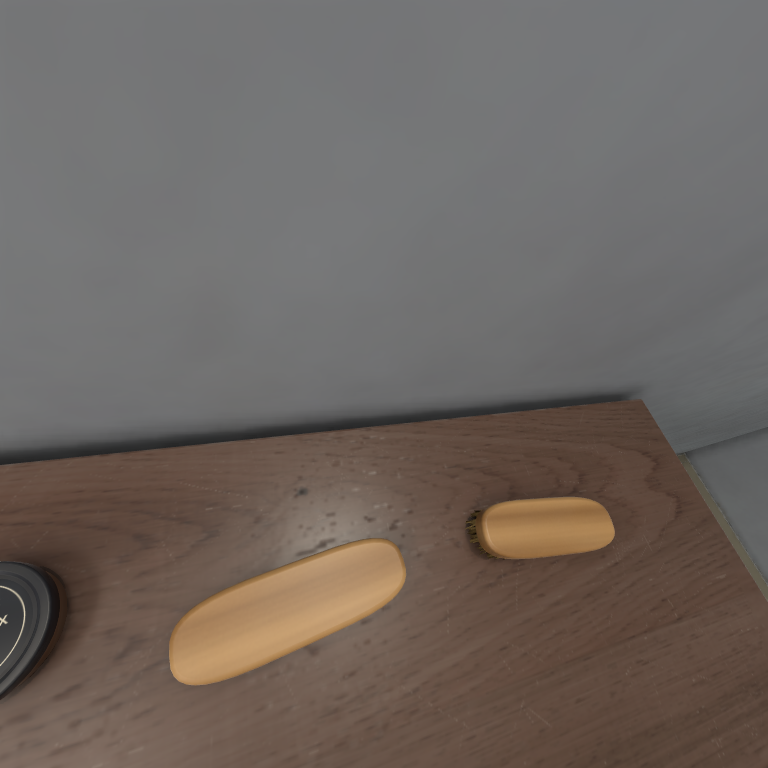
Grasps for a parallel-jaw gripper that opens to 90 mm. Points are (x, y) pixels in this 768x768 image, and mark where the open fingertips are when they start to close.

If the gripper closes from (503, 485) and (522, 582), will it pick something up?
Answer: Yes

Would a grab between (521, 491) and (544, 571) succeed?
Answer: Yes

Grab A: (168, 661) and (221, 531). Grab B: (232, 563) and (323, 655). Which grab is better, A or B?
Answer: B

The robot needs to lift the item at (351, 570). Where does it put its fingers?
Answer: [[290, 546], [311, 656]]

